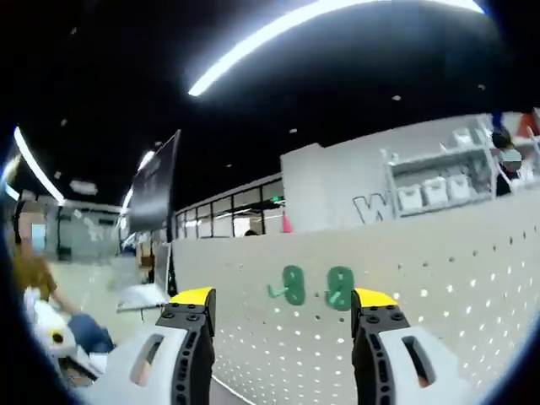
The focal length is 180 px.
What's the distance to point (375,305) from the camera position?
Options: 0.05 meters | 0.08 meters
0.08 meters
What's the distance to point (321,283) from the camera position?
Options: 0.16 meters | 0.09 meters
0.16 meters
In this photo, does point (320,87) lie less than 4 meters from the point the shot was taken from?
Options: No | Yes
Yes
